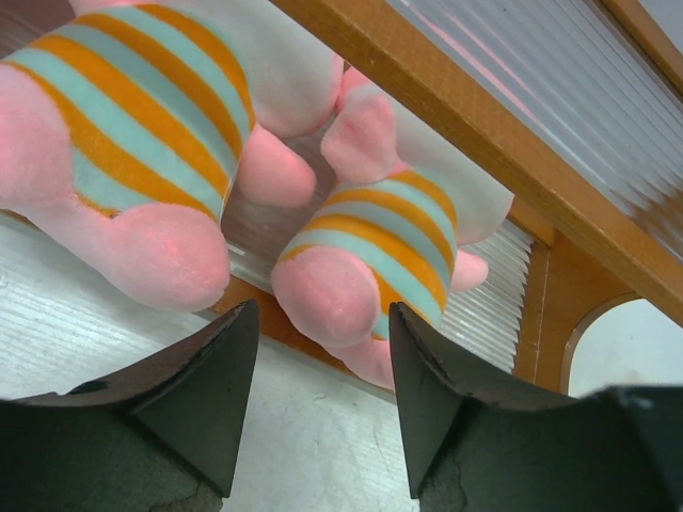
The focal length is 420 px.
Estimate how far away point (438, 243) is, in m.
0.183
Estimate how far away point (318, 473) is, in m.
0.228
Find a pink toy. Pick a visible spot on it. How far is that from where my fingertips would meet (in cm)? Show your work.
Where the fingertips would meet: at (325, 309), depth: about 14.9 cm
Pink toy: at (129, 125), depth: about 12.7 cm
Forward = object depth - fingertip depth = 12.7 - 14.9 = -2.2 cm
Right of the fingertips: about -5.9 cm
Down from the fingertips: about -5.8 cm
Total distance = sqrt(forward^2 + right^2 + down^2) = sqrt((-2.2)^2 + (-5.9)^2 + (-5.8)^2) = 8.6 cm
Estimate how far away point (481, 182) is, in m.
0.193
